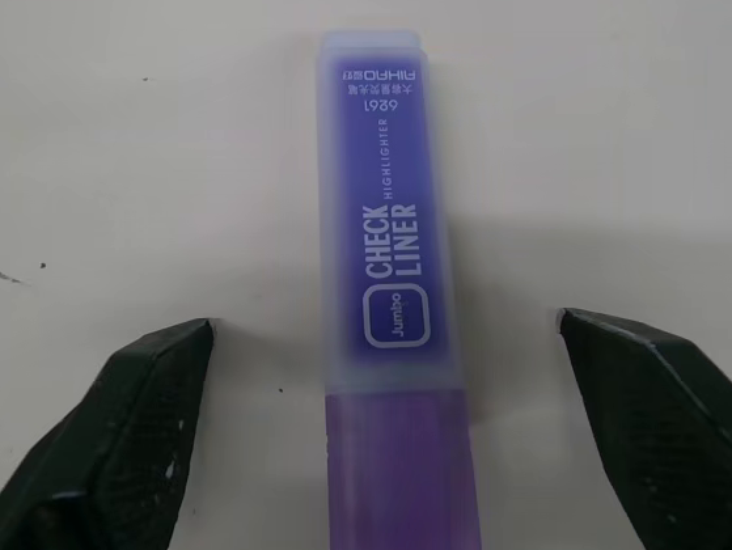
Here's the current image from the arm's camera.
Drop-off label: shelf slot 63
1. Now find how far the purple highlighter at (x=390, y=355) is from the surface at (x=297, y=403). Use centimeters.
2.4 centimeters
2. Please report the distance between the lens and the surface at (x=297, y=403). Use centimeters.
9.9 centimeters
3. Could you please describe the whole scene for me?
A purple highlighter with a translucent body lies upright in the frame on a pale, off-white surface. Two dark gripper fingers reach in from the lower left and lower right, one on each side of it. A few small dark specks are scattered on the surface.
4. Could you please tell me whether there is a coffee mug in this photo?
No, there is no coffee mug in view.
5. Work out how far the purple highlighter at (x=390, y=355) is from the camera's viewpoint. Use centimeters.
8.7 centimeters
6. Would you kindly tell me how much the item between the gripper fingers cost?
I'm afraid I can't tell its price from the photo.
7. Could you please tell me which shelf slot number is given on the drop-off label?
The drop-off label gives shelf slot 63.
